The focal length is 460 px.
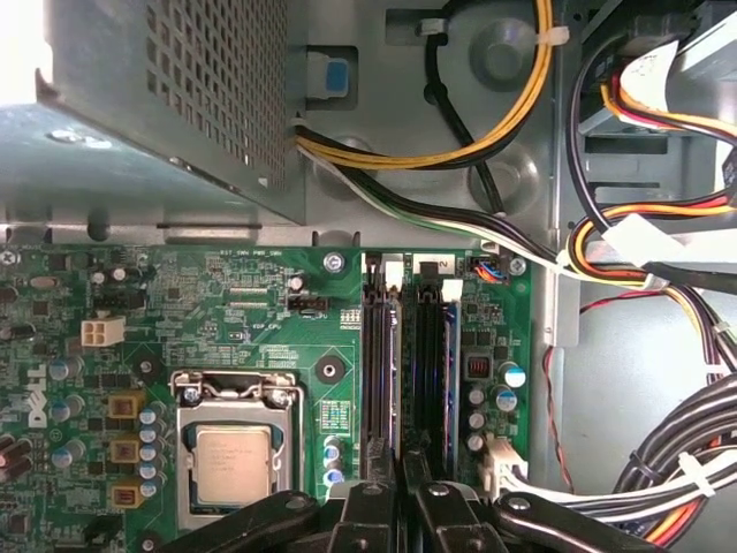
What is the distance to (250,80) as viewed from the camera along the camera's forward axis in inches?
4.27

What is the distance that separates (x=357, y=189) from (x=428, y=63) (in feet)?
0.207

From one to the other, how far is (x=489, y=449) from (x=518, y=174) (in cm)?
11.1

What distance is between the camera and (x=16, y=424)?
188 mm

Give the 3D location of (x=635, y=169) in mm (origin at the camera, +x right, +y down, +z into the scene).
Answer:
(108, -45, 182)

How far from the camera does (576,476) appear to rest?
198 millimetres

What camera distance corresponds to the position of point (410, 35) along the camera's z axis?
18.8 cm

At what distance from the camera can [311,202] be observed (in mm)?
191

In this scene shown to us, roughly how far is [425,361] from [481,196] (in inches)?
2.85

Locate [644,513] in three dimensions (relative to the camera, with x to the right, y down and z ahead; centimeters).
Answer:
(8.1, 6.7, 13.1)

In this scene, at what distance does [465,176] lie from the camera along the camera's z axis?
18.9 cm

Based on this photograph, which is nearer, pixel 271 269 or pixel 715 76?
pixel 715 76

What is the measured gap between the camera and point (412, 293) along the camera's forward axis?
169 millimetres

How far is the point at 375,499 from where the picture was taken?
9.7 centimetres

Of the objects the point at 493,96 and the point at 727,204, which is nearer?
the point at 727,204

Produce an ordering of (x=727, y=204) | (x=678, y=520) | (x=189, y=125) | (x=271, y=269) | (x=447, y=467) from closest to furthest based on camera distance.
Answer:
(x=189, y=125), (x=727, y=204), (x=678, y=520), (x=447, y=467), (x=271, y=269)

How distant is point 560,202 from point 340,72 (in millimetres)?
105
